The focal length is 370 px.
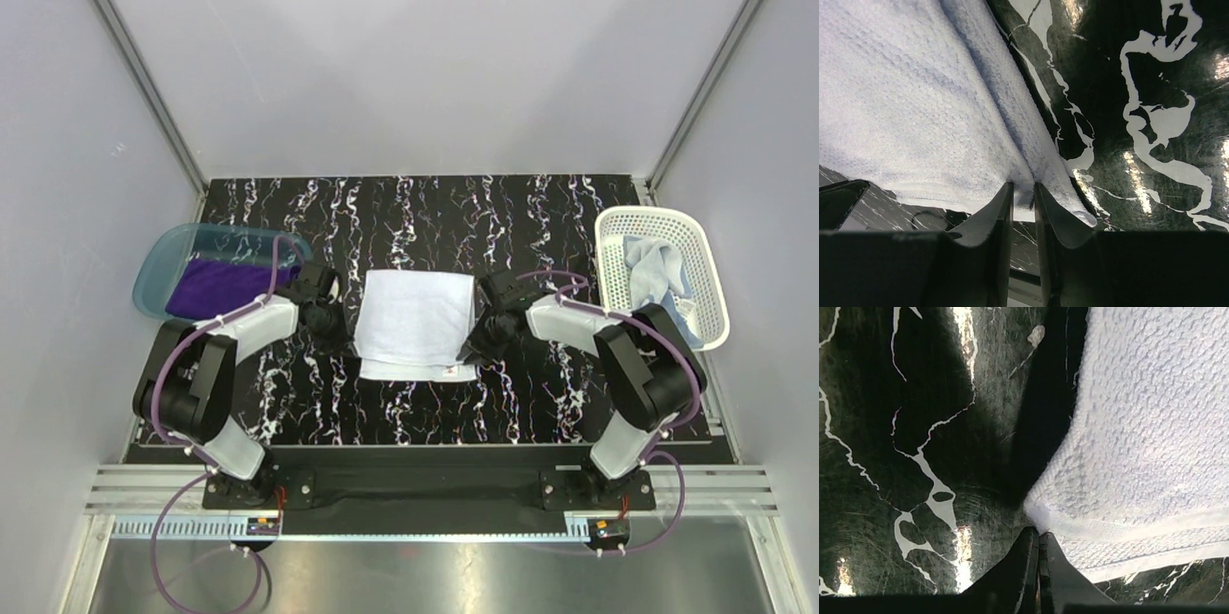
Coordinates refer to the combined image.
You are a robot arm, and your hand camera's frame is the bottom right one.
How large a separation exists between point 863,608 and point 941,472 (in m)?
0.10

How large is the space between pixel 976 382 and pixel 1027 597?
7.2 cm

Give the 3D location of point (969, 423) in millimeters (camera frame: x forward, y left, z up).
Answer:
(127, 19, 12)

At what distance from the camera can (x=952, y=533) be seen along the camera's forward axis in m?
0.15

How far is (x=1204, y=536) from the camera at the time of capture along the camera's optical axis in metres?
0.20

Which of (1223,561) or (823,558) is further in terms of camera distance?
(1223,561)

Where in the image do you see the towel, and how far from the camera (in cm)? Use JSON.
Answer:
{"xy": [1193, 405], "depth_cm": 14.4}

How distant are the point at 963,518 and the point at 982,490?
1.5 centimetres

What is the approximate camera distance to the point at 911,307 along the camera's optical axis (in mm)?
104

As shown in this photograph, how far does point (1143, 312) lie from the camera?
12.0 cm

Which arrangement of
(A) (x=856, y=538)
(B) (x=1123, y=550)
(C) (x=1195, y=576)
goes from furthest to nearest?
(C) (x=1195, y=576) > (B) (x=1123, y=550) > (A) (x=856, y=538)

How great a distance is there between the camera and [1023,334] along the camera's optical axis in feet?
0.39

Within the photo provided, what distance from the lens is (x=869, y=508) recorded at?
130 millimetres

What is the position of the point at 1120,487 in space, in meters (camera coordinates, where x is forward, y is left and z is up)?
(0.153, -0.041, -0.012)

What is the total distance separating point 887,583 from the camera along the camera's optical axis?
150mm

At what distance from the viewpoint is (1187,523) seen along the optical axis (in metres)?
0.19

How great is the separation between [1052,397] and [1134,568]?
0.398 ft

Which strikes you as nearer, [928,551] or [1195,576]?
[928,551]
